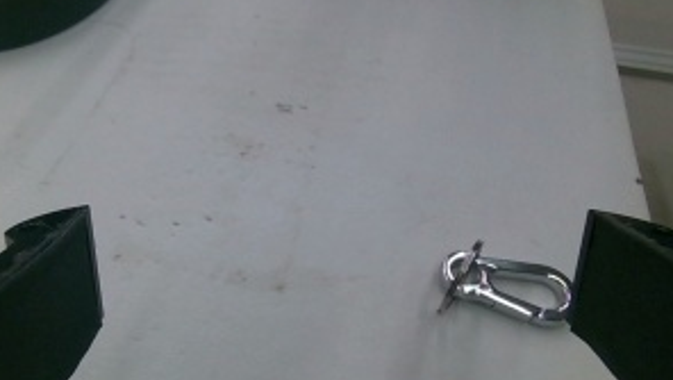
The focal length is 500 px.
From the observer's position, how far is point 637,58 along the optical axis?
1.26m

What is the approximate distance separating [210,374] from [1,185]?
5.61 inches

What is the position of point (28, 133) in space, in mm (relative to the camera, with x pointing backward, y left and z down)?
(-240, 160, -30)

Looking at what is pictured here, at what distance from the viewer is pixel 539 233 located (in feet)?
0.69

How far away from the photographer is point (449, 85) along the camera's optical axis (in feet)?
0.86

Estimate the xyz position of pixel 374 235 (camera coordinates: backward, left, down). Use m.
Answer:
(-0.207, -0.015, 0.019)

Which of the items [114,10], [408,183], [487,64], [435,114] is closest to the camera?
[408,183]

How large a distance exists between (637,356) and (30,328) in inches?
3.55

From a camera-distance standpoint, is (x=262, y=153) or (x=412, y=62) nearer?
(x=262, y=153)

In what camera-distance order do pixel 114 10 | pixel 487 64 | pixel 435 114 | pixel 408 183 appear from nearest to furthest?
pixel 408 183, pixel 435 114, pixel 487 64, pixel 114 10

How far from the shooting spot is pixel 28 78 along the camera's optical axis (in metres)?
0.27

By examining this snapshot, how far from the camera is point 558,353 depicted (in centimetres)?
18.0

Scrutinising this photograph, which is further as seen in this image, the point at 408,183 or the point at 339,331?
the point at 408,183

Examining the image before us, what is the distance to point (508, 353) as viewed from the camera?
179mm

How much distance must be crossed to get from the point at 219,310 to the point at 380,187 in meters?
0.09

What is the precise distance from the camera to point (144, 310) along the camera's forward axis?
18.4 cm

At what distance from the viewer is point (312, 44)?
28.3cm

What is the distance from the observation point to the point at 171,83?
0.26 metres

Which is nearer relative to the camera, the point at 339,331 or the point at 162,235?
the point at 339,331

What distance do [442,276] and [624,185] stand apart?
0.312 ft

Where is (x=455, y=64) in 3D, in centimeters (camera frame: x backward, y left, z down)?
(-27.3, -6.3, -6.7)

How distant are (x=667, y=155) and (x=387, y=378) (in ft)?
1.12

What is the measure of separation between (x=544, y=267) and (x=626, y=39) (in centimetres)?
133.5
